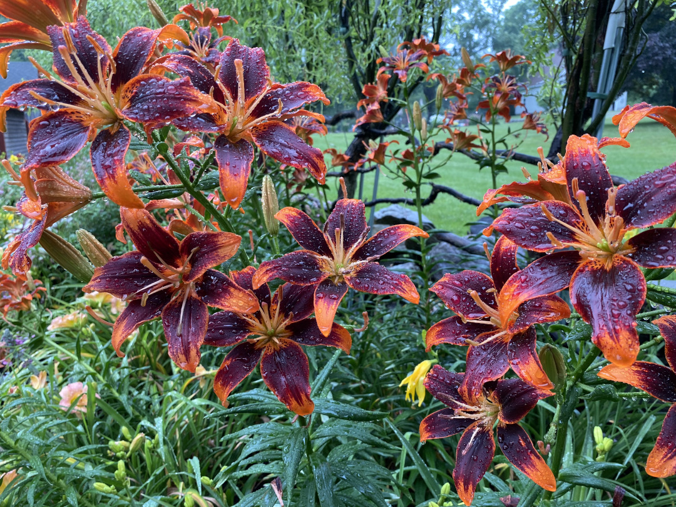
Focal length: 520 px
1. Tell me how far into the scene the elongated bud at (x=270, y=205) sits, measured from the camera. Report lengths in inches. Answer in JSON.
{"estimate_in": 18.9}
2. Where along the depth axis is the yellow flower at (x=417, y=382), counting from the camera? Report lengths in inches. Answer in JSON.
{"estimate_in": 26.0}
3. Between the dark maroon petal at (x=611, y=305) and the yellow flower at (x=417, y=382), what's the distance? Report lengths in inches. Answer in JSON.
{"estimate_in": 15.1}
4. What's the distance from my viewpoint to the lily flower at (x=248, y=116)? Report lengths in inches. Answer in JSON.
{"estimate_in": 16.1}
5. Depth estimate for the dark maroon petal at (x=611, y=305), please. Report lengths in inches. Answer in JSON.
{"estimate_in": 12.1}
